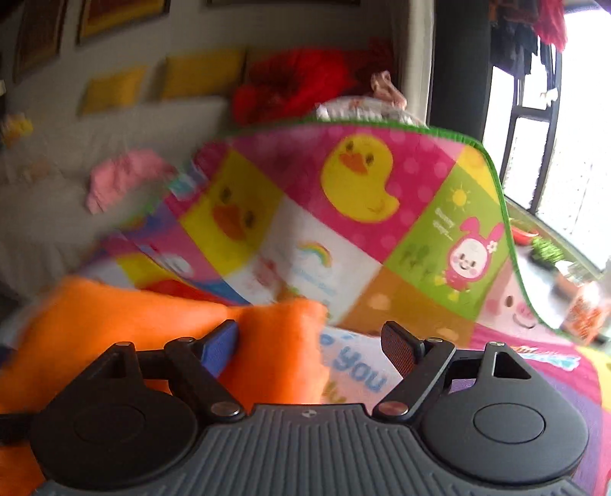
1. Pixel x=87, y=247 is how far from the camera in m?
0.507 metres
2. nearer the camera? pixel x=348, y=214 or pixel x=488, y=423
Pixel x=488, y=423
3. Estimate the camera's range to pixel x=355, y=105. [m]
0.616 metres
4. Pixel x=207, y=223: less than 0.9 metres from camera? Write 1 for yes and 0 for no.
1
5. Is the separation between pixel x=177, y=260 and the camera under 0.78 metres? Write 1 for yes and 0 for no.
1
6. Estimate the distance from the camera to pixel x=224, y=111. [m]
0.919 metres
